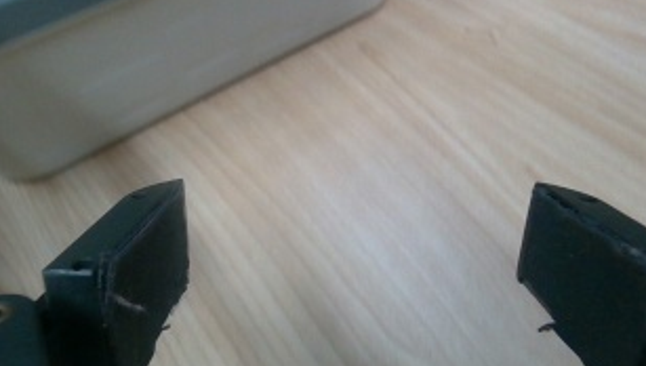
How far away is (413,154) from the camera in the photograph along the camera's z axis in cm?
21.6

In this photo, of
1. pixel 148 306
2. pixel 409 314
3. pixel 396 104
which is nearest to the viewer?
pixel 148 306

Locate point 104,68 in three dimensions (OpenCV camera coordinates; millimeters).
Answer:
(-95, -50, 196)

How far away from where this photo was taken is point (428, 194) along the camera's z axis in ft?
0.664

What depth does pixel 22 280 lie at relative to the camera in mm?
189

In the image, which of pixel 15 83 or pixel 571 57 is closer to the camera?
pixel 15 83

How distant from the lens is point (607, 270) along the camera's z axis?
7.2cm

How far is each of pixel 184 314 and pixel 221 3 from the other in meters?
0.138

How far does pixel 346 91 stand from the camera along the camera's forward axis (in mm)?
243

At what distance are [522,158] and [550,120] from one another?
29mm

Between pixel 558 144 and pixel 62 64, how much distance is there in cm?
22.0

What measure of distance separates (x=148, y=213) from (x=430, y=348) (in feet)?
0.401

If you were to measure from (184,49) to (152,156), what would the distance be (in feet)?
0.179

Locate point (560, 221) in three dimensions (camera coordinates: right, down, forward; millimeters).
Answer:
(42, 7, 82)

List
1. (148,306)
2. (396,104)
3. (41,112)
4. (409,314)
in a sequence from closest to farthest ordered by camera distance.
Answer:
(148,306) < (409,314) < (41,112) < (396,104)

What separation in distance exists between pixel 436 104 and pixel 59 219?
18.9 centimetres

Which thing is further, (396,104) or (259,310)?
(396,104)

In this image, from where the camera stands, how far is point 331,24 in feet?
0.869

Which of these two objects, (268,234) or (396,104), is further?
(396,104)

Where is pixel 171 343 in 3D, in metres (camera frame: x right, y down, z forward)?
(-0.057, 0.061, 0.169)

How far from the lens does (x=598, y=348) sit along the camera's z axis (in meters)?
0.074

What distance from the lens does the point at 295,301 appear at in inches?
6.96

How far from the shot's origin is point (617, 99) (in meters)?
0.228
